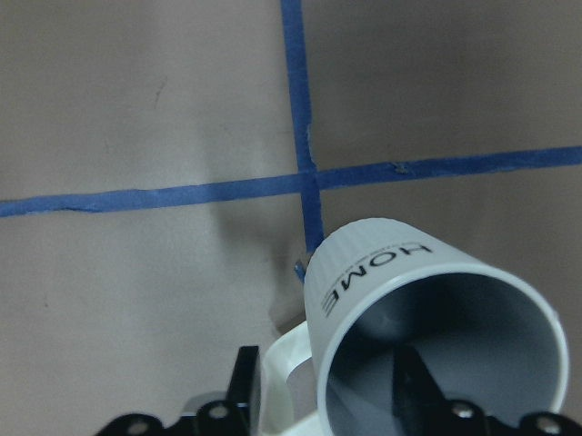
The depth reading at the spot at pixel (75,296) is 223 millimeters.
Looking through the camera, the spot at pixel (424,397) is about 121 millimeters away.
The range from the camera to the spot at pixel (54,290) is 222 millimeters.
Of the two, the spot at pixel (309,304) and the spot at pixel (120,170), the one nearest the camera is the spot at pixel (309,304).
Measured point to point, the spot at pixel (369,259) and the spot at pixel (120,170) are 134 millimeters apart.
